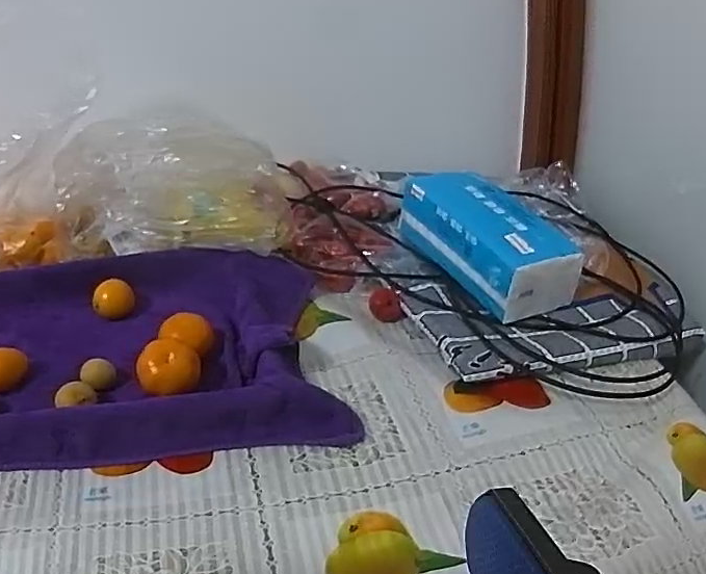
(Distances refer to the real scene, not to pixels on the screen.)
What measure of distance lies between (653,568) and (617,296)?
290 mm

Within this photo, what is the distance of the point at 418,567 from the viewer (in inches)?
12.79

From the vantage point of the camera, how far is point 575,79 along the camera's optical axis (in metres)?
0.704

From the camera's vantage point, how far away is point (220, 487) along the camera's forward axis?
368 mm

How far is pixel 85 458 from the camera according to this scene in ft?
1.208

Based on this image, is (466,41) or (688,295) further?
(466,41)

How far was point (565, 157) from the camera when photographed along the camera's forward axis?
75.3 cm

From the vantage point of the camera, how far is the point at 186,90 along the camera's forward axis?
657 millimetres

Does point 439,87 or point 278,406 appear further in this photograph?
point 439,87

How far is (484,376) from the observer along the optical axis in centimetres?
44.5

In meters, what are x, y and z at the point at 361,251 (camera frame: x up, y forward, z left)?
(0.032, 0.568, -0.008)

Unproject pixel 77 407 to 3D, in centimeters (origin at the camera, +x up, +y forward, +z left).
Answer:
(-7.5, 36.5, 16.9)

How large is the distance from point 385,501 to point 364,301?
0.220 metres

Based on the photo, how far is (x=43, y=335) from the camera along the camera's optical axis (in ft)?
1.579

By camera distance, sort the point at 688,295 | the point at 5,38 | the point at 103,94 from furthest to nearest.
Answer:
the point at 103,94, the point at 688,295, the point at 5,38

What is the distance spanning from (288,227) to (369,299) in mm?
90

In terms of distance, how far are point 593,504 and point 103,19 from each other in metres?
0.623

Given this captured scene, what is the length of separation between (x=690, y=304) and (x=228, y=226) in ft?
1.452

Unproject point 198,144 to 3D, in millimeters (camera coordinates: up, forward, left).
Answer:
(104, 445, 109)

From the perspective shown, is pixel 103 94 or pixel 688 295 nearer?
pixel 688 295

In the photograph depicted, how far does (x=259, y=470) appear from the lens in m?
0.383

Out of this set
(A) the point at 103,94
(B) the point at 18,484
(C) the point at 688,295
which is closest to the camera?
(B) the point at 18,484

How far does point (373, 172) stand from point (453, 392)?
38.3cm
